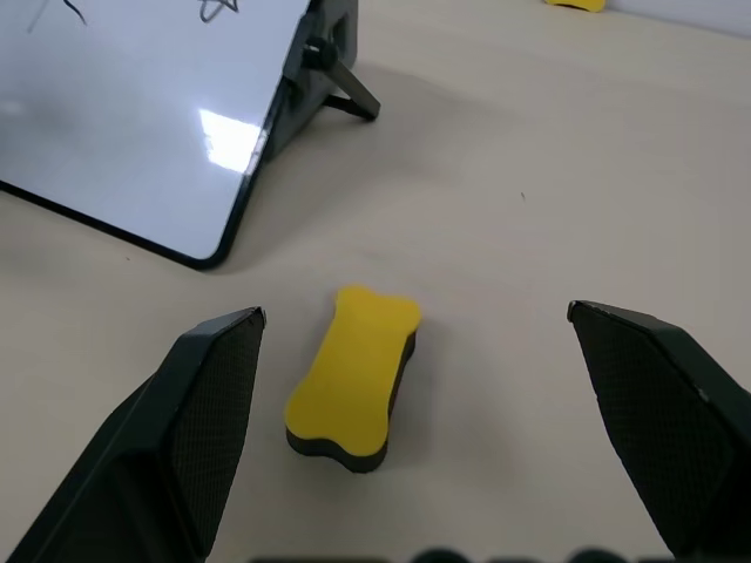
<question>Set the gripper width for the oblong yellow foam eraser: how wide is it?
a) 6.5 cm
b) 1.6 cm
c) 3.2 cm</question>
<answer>c</answer>
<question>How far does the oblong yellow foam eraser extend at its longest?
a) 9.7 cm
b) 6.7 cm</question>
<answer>b</answer>
